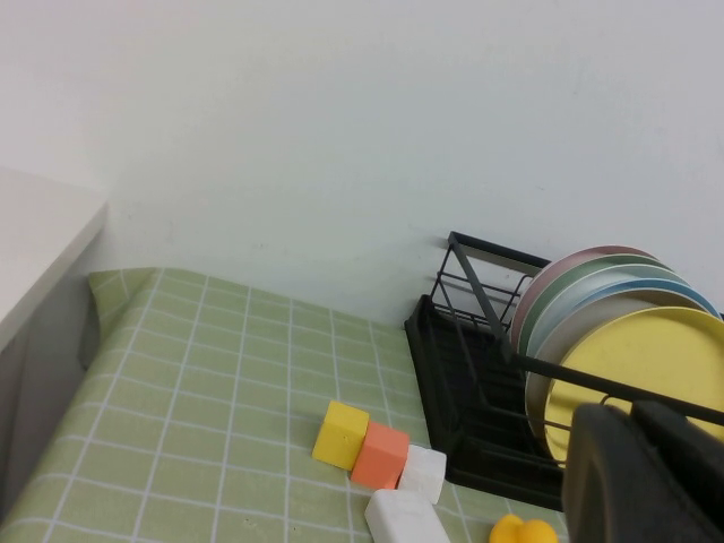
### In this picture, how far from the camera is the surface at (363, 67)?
About 28.2 inches.

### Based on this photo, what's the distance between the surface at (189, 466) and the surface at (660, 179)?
Around 24.2 inches, point to point.

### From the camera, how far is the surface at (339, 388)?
About 26.0 inches from the camera.

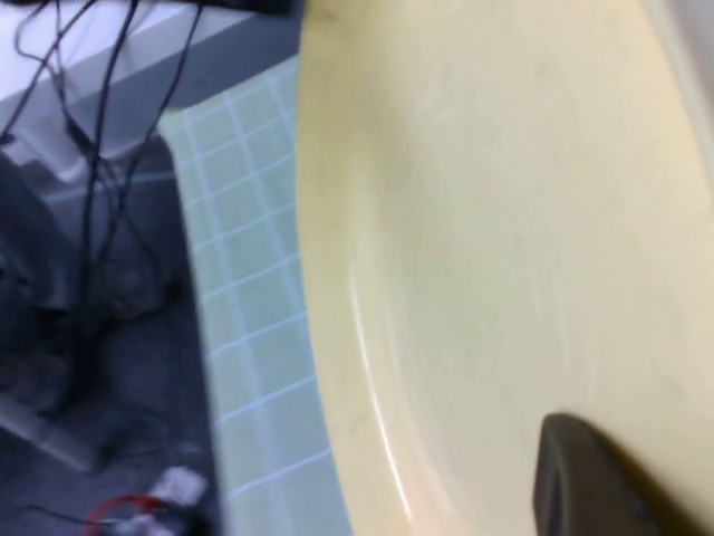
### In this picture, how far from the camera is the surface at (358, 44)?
About 7.8 inches.

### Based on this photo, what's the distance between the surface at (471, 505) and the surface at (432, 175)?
Around 3.5 inches, point to point.

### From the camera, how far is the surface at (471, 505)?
About 7.2 inches from the camera.

